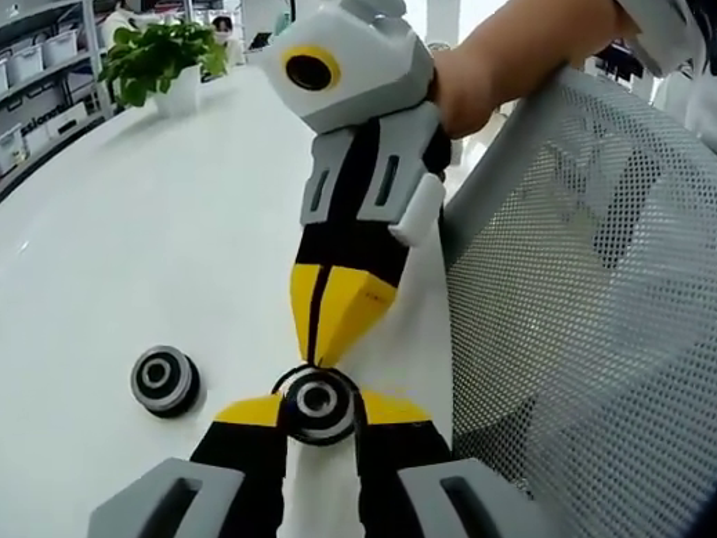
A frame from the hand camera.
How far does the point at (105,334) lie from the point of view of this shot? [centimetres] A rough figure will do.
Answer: 16 centimetres.
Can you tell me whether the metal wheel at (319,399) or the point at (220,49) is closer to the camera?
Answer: The metal wheel at (319,399).
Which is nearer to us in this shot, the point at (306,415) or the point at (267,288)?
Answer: The point at (306,415).
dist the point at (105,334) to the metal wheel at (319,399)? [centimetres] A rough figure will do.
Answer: 18 centimetres.
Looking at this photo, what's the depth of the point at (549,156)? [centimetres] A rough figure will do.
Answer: 18 centimetres.
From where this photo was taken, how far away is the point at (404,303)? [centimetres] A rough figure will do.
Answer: 20 centimetres.
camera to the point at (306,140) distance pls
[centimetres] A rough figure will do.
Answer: 40 centimetres.
